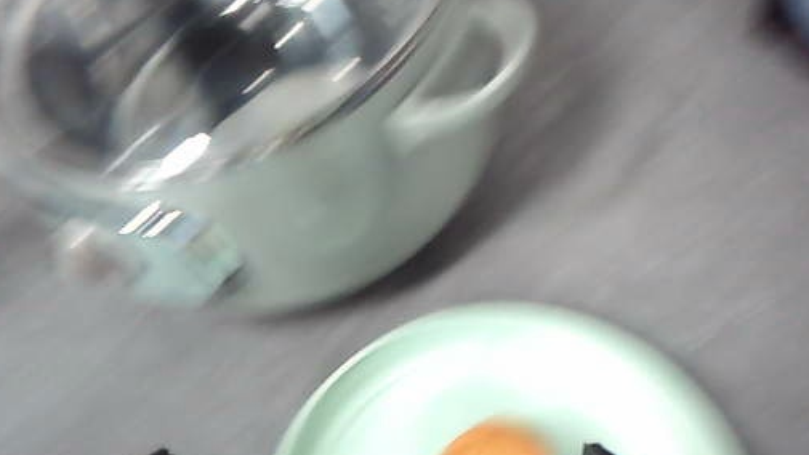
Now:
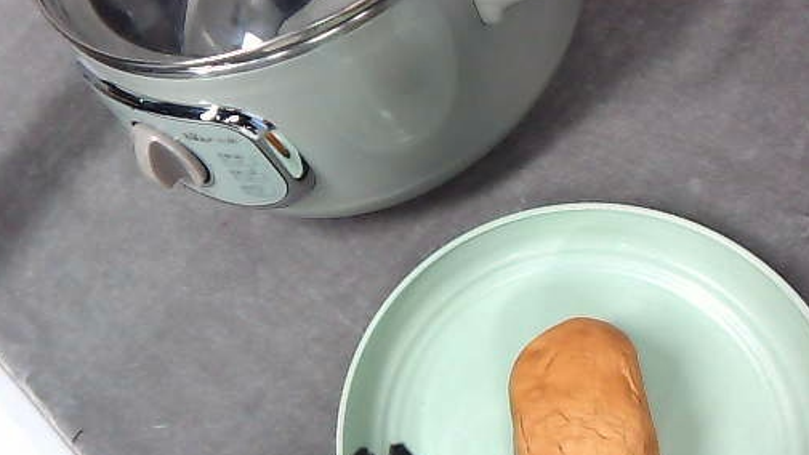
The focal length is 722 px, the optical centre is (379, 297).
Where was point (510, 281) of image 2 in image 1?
[431, 380]
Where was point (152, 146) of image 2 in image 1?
[84, 245]
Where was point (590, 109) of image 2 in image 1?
[503, 220]
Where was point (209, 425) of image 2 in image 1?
out of view
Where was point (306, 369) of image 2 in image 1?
out of view
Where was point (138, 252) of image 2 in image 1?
[59, 343]
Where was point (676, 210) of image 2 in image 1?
[581, 316]
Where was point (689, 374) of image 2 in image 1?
out of view
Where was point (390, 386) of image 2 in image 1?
out of view
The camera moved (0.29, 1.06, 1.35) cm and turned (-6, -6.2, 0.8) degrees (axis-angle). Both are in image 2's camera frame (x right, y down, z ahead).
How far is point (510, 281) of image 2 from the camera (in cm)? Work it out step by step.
In image 1: (431, 380)
Lens distortion: small
With the camera's turn undone = (431, 380) rotated by (6, 6.2, -0.8) degrees = (511, 303)
Parallax in y = 303 - 281 = 22 px
Pixels from centre = 303 - 297 = 6 px
Depth = (focal length * move down - pixels from centre * move ahead) / parallax = (722 * 1.06 - 6 * 1.35) / 22 = (765.32 - 8.1) / 22 = 757.22 / 22 = 34.4 cm
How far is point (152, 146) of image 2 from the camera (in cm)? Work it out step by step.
In image 1: (84, 245)
Lens distortion: small
With the camera's turn undone = (84, 245) rotated by (6, 6.2, -0.8) degrees = (167, 175)
Parallax in y = 175 - 146 = 29 px
Pixels from centre = 175 - 297 = -122 px
Depth = (focal length * move down - pixels from centre * move ahead) / parallax = (722 * 1.06 - (-122) * 1.35) / 29 = (765.32 - (-164.7)) / 29 = 930.02 / 29 = 32.1 cm
